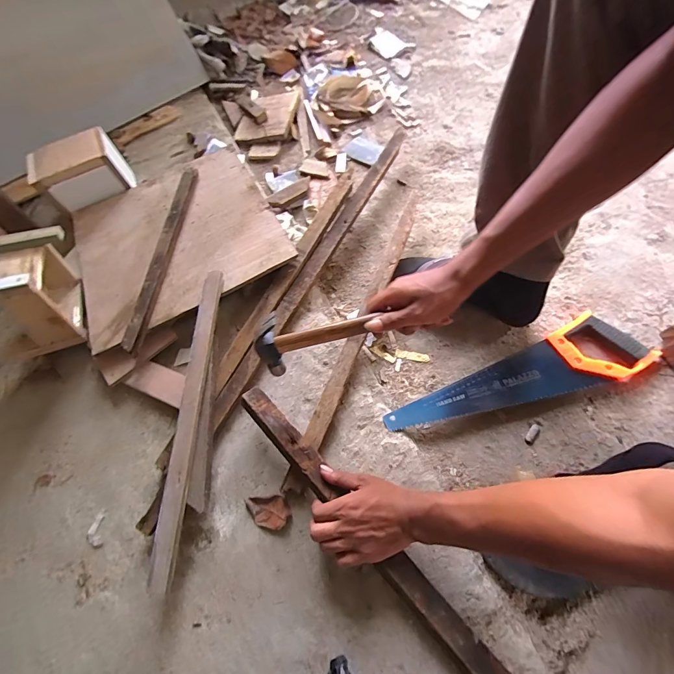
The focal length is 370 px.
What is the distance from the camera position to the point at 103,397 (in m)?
0.624

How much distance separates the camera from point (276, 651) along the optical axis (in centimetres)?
45.3

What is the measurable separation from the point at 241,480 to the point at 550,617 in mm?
442

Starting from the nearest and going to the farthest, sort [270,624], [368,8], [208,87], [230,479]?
[270,624] < [230,479] < [208,87] < [368,8]

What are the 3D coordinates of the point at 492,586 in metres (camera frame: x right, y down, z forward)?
(0.197, 0.316, 0.464)

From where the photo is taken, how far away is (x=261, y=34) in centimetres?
111.9

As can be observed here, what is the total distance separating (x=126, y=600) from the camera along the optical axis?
49.2 centimetres

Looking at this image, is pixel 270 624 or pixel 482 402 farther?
pixel 482 402

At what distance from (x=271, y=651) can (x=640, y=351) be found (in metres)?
0.685

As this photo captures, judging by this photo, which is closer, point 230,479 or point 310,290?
point 230,479

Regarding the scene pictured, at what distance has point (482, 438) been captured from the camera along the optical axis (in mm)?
565

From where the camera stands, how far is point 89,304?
0.659 metres

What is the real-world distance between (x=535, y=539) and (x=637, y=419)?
0.401 meters

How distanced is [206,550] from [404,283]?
0.451 meters

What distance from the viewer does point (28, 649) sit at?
47.6cm

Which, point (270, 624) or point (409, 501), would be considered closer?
point (409, 501)

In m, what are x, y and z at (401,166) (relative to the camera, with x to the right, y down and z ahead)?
(0.150, -0.396, 0.851)

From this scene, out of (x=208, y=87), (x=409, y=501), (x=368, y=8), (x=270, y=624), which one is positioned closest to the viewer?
(x=409, y=501)

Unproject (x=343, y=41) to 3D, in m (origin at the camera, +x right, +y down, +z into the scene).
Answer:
(0.021, -0.896, 1.108)

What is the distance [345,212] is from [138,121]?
662 mm

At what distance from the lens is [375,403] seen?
58.4cm

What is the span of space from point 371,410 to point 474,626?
293 millimetres

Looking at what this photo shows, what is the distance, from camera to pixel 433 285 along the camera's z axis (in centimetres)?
42.9
